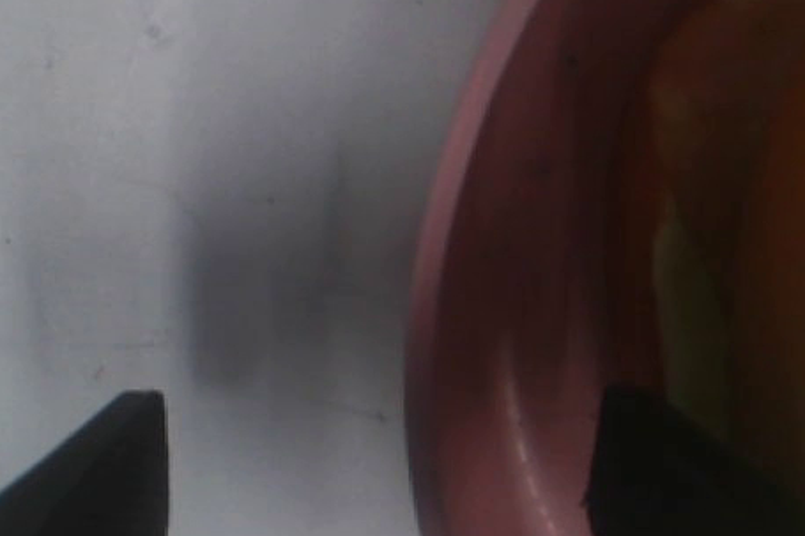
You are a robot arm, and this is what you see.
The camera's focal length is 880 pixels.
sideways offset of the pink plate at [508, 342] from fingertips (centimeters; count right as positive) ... 2
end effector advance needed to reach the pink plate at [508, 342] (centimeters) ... 2
